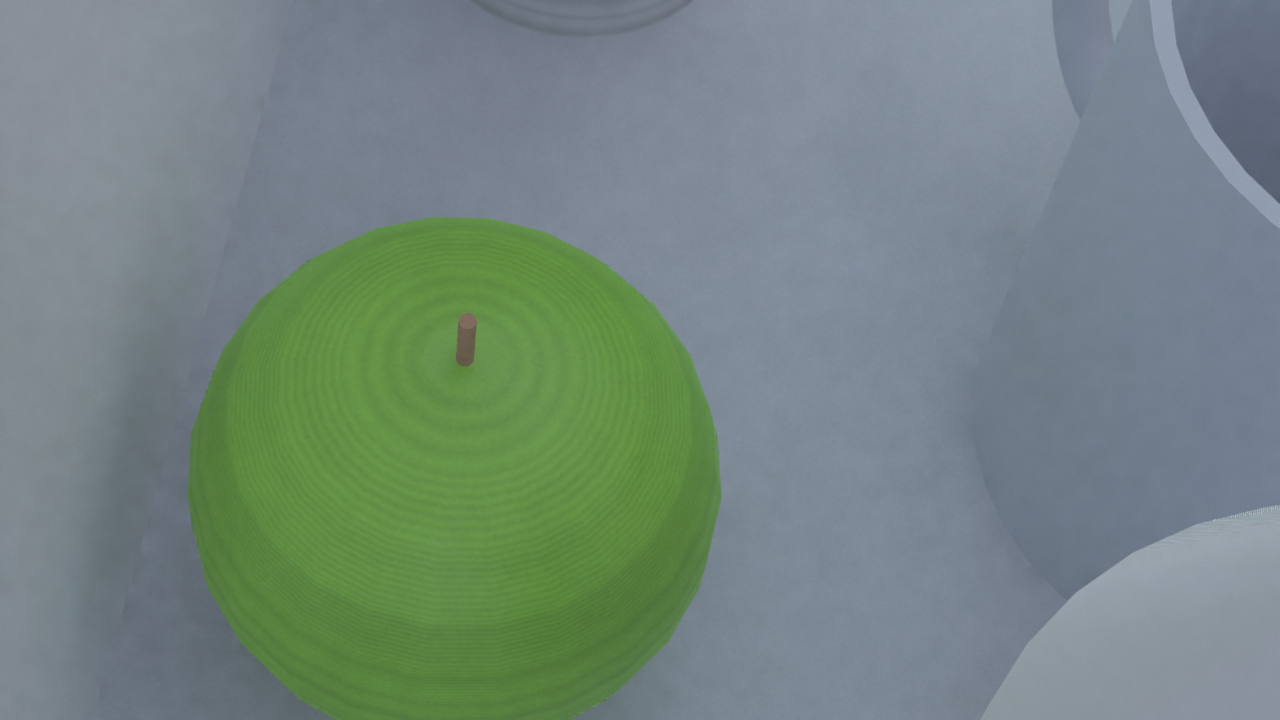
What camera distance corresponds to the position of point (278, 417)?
34.5 centimetres

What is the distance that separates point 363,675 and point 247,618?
0.02 meters

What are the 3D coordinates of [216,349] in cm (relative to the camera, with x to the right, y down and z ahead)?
(-7.2, -0.2, 42.5)

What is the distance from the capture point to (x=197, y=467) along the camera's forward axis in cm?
35.9

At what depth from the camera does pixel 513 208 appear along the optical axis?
44.5cm

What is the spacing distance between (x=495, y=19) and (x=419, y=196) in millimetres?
42

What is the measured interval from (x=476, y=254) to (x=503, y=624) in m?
0.05

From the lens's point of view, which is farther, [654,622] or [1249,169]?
[1249,169]

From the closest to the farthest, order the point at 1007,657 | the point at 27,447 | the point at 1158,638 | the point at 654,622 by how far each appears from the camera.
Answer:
1. the point at 1158,638
2. the point at 27,447
3. the point at 654,622
4. the point at 1007,657

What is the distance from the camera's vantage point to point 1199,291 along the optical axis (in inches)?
13.38

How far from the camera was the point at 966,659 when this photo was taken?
410 millimetres

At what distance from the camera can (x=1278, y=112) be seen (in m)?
0.42

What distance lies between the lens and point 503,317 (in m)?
0.35

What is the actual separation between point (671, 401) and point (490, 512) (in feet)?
0.11

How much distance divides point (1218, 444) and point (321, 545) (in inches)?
5.07

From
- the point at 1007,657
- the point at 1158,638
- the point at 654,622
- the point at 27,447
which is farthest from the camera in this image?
the point at 1007,657

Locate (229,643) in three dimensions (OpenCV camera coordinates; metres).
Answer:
(-0.066, 0.045, 0.399)

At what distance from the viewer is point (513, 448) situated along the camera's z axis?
13.39 inches

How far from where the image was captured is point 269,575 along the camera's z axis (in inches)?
13.64

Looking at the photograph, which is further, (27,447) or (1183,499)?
(1183,499)

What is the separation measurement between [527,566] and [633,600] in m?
0.02

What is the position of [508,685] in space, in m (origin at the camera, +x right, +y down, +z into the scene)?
(-0.018, 0.046, 0.349)
